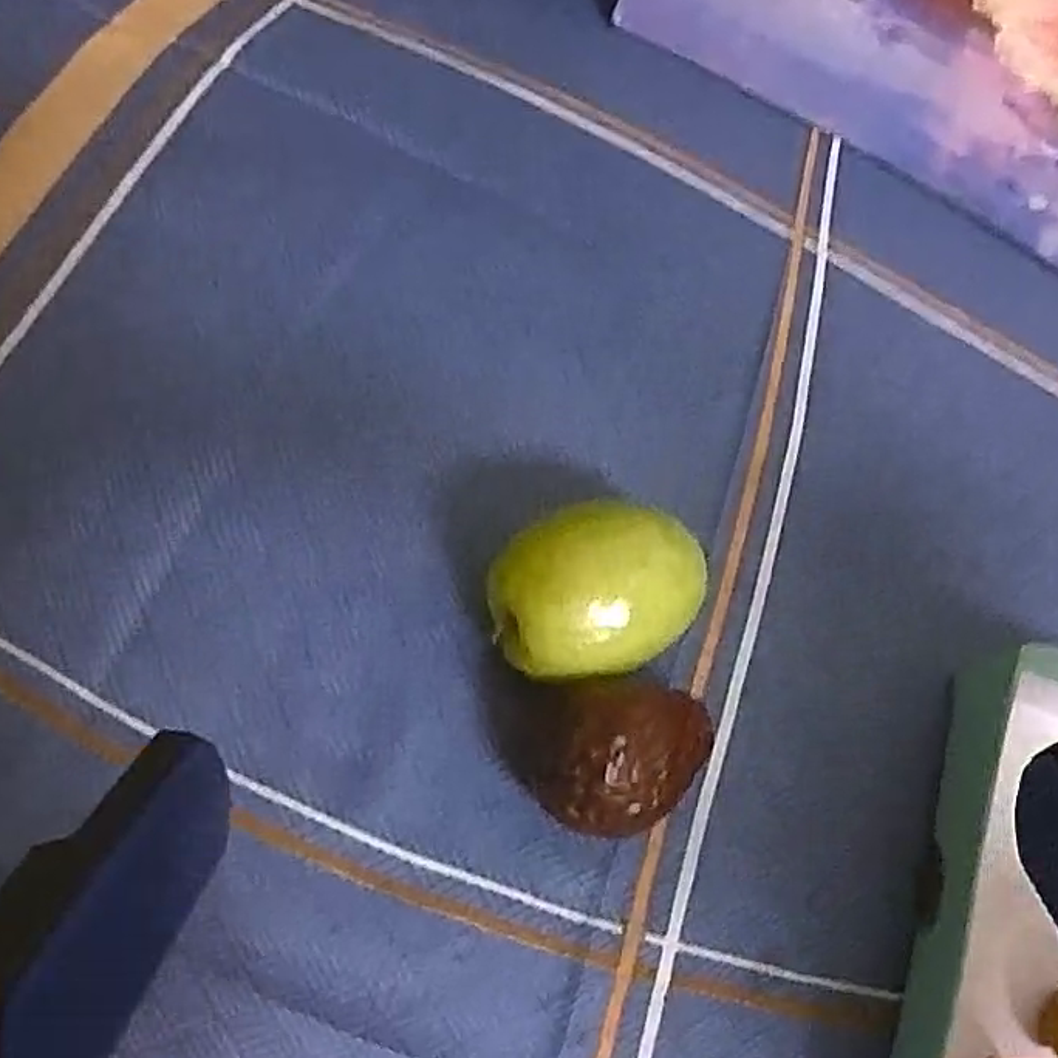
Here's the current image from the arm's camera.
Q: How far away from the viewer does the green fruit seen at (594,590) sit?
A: 19.6 cm
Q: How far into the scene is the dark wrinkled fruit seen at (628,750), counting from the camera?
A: 18.8 cm
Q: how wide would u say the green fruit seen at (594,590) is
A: 4.9 cm
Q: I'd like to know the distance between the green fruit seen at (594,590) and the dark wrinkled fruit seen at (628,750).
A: 3.4 cm
